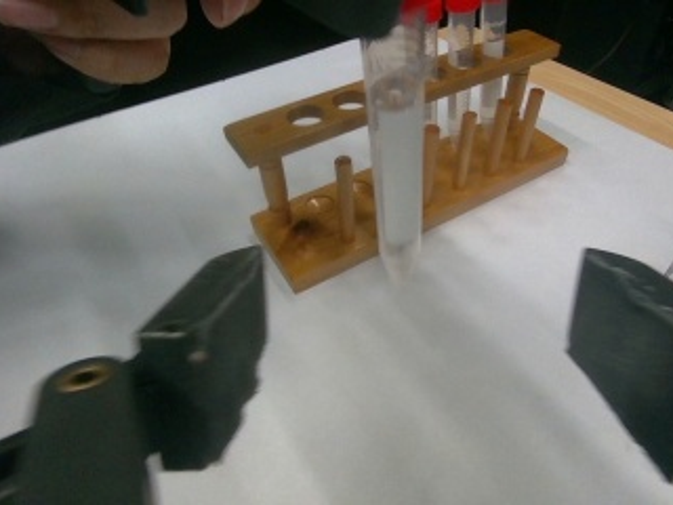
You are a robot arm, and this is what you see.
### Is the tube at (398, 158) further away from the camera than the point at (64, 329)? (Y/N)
N

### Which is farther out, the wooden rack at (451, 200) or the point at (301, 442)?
The wooden rack at (451, 200).

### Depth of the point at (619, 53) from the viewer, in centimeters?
131.1 centimeters.

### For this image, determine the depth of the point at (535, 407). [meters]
About 0.222 meters from the camera.

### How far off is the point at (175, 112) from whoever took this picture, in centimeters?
Looks like 45.7 centimeters.

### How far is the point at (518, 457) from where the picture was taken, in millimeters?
Estimated at 206 millimeters.

